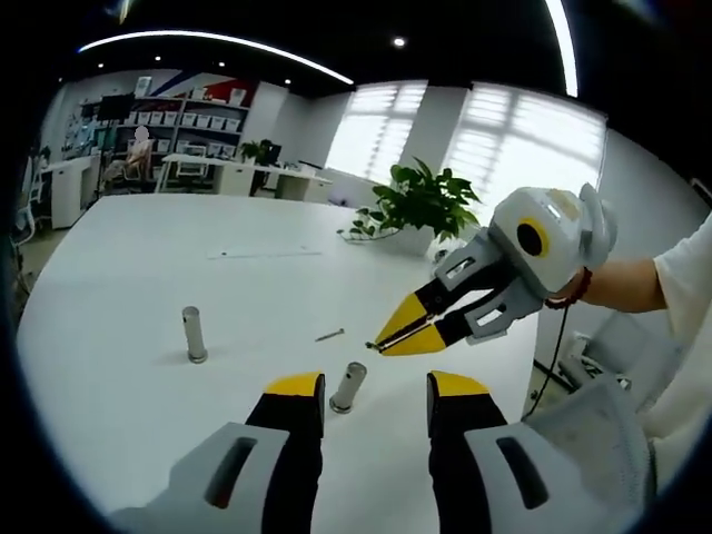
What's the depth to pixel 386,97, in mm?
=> It's about 3094mm away.
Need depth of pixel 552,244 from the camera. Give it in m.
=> About 0.106m.
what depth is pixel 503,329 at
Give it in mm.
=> It's 149mm away.
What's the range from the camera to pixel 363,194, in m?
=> Close to 3.433m.
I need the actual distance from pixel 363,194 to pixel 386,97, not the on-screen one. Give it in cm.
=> Around 176.4cm.
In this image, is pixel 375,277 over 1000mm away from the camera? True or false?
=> false
